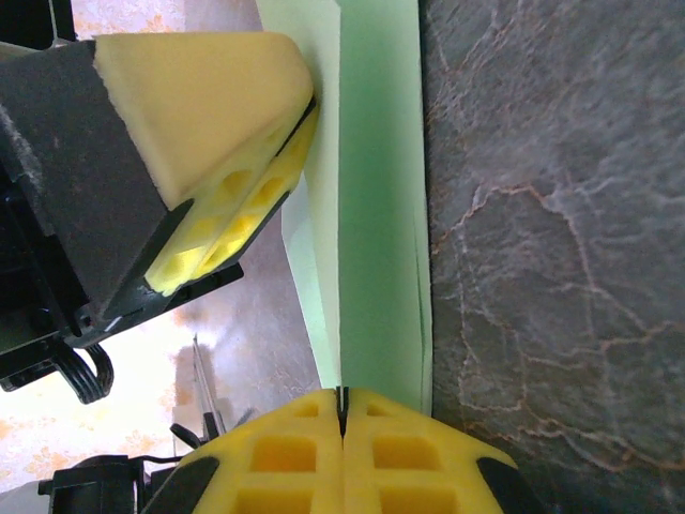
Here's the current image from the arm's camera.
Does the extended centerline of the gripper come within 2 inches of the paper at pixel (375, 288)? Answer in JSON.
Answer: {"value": true}
